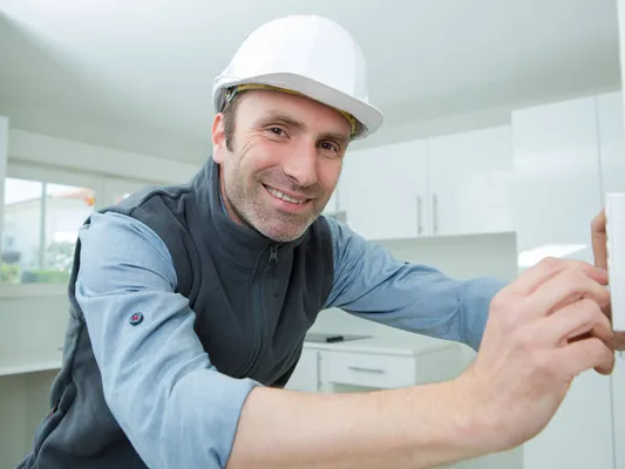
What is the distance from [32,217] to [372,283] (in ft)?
11.0

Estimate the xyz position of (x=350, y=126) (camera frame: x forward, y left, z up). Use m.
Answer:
(1.07, -0.08, 0.22)

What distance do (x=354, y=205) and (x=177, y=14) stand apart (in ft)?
6.54

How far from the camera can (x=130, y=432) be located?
671 mm

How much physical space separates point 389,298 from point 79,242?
67 centimetres

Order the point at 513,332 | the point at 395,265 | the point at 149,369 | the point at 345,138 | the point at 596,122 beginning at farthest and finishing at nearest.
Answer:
the point at 596,122, the point at 395,265, the point at 345,138, the point at 149,369, the point at 513,332

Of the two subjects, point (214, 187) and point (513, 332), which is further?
point (214, 187)

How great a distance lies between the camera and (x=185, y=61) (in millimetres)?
2956

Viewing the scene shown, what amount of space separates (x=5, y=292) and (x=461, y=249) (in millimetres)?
3173

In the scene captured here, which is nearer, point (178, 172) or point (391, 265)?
point (391, 265)

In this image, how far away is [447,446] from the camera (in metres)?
0.55

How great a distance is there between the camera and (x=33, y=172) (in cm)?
387

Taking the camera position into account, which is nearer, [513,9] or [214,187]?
[214,187]

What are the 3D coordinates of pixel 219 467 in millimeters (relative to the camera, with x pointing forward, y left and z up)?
(610, 105, -264)

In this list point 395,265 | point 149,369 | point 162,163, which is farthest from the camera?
point 162,163

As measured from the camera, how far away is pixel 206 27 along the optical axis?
2.55m

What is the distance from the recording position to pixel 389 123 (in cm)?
420

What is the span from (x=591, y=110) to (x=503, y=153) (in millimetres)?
566

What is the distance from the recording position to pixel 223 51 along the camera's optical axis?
2821 millimetres

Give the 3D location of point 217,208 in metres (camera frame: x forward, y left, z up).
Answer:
(1.14, 0.20, 0.06)

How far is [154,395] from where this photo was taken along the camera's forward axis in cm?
66

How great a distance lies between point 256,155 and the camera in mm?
1028

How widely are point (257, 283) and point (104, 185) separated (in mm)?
3535
